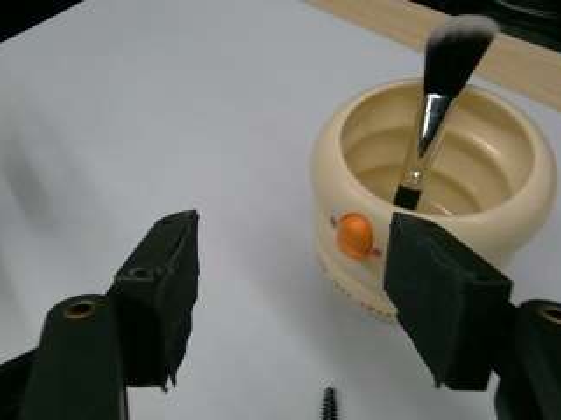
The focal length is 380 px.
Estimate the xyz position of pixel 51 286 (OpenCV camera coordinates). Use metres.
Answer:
(-0.162, 0.054, 0.259)

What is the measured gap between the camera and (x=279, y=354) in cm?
21.7

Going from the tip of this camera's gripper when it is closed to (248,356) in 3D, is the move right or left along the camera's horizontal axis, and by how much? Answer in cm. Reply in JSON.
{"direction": "left", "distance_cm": 2.0}

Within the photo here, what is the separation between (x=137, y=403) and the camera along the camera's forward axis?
8.26 inches

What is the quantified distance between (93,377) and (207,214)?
0.752 feet

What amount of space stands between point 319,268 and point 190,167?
0.137 meters

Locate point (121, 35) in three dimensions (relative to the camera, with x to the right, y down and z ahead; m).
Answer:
(-0.185, -0.204, 0.432)

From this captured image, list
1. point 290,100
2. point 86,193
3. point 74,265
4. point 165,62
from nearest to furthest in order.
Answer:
point 74,265 < point 86,193 < point 290,100 < point 165,62

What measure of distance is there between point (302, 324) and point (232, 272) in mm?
57

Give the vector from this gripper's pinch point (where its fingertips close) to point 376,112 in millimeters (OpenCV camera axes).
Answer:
(48, -57, 89)

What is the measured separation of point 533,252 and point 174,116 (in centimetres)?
29.3

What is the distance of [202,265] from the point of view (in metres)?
0.255

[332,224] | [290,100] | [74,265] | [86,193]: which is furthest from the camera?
[290,100]

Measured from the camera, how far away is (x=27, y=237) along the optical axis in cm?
28.6

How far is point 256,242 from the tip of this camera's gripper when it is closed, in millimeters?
149

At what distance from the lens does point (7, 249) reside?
0.281 m

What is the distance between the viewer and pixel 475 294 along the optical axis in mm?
71

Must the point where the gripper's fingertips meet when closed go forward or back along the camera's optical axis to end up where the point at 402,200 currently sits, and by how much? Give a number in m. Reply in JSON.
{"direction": "forward", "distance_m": 0.085}

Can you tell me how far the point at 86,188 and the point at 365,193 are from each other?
24.7 cm

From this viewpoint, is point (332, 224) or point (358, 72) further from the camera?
point (358, 72)

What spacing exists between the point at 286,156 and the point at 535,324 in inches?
9.64

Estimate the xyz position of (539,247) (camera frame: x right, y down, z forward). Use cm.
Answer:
(15.6, 2.3, 23.9)

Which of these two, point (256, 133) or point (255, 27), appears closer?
point (256, 133)

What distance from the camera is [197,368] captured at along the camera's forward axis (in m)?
0.217

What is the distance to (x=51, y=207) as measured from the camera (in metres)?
0.299

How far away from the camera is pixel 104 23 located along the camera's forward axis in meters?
0.452

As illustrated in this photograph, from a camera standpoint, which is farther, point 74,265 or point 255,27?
point 255,27
